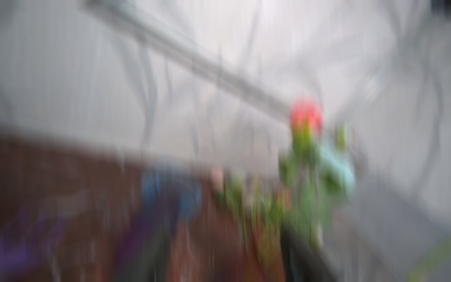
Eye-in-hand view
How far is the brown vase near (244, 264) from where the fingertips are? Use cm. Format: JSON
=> {"result_cm": 26.2}
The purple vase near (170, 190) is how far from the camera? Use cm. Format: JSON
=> {"result_cm": 30.5}
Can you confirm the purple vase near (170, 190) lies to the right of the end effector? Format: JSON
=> {"result": false}
